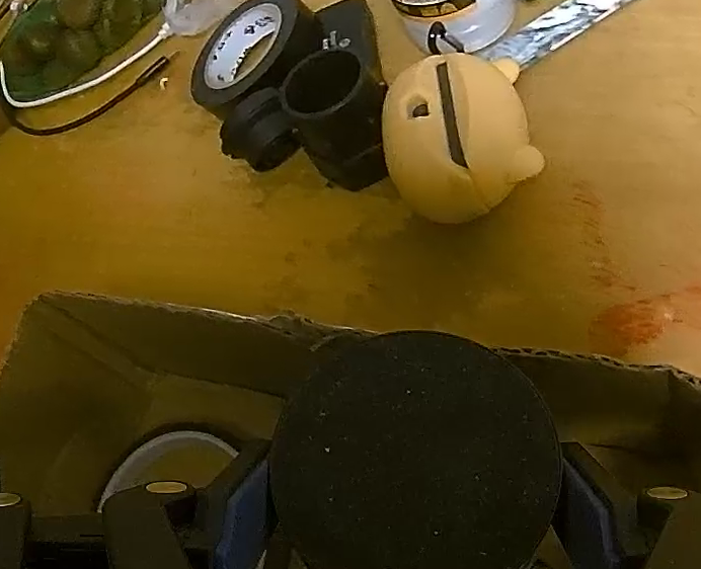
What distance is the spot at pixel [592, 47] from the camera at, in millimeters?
Looks like 311mm.

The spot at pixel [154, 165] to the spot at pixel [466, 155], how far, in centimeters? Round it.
It's about 20cm.

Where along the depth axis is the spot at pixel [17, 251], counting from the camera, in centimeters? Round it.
Its depth is about 42cm.

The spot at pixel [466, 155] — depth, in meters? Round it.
The spot at pixel [466, 155] sits about 0.26m away.

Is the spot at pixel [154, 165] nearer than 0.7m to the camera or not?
Yes.

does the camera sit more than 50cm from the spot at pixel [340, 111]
No.

